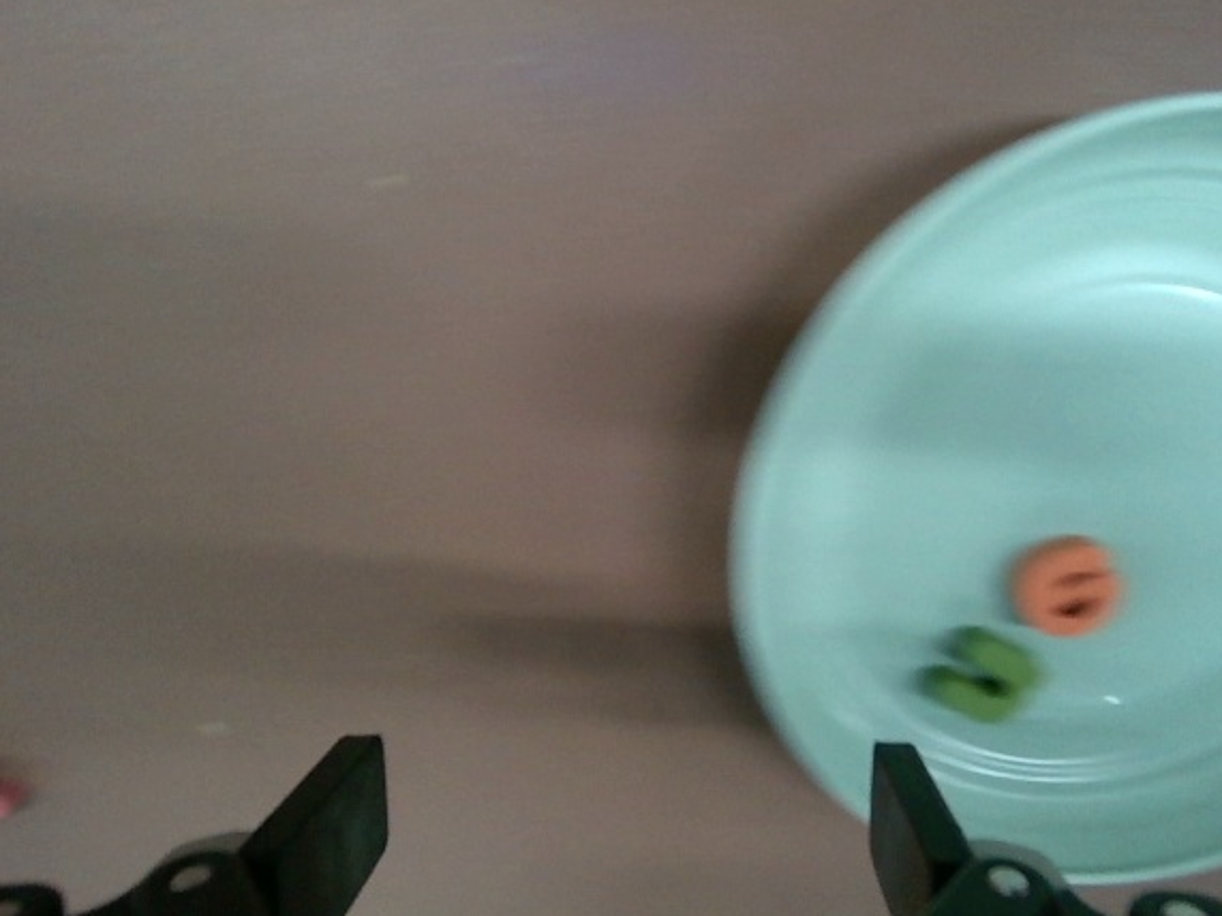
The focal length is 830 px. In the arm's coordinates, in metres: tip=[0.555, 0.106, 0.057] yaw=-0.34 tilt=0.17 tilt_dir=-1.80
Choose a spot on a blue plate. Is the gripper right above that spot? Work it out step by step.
Blue plate: at (1105, 343)
Spot straight below the gripper: (642, 616)
Gap right in the picture ≈ 0.114 m
Gap up in the picture ≈ 0.072 m
Picture right, in the arm's axes = (cos(yaw), sin(yaw)) = (cos(-0.34), sin(-0.34)) = (0.943, -0.333)
Picture up, in the arm's axes = (-sin(yaw), cos(yaw)) = (0.333, 0.943)
Move = gap right * picture right + gap up * picture up = 0.114 * (0.943, -0.333) + 0.072 * (0.333, 0.943) = (0.131, 0.030) m
Goal = tip + move = (0.555, 0.106) + (0.131, 0.030) = (0.686, 0.136) m
Length of the move = sqrt(0.131^2 + 0.030^2) = 0.134 m
Lined up (within 0.02 m)? 0.134 >= 0.02, so no
